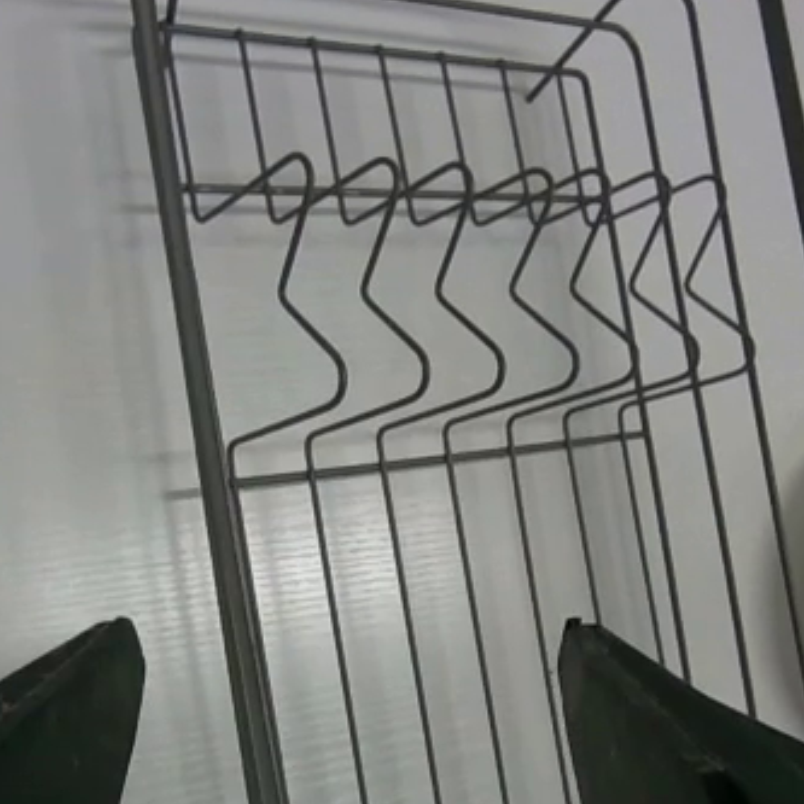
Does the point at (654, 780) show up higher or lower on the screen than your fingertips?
Lower.

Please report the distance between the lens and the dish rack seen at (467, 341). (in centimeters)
41.6 cm.

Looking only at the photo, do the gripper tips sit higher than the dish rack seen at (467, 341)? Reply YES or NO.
NO.

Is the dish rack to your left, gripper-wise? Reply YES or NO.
NO.

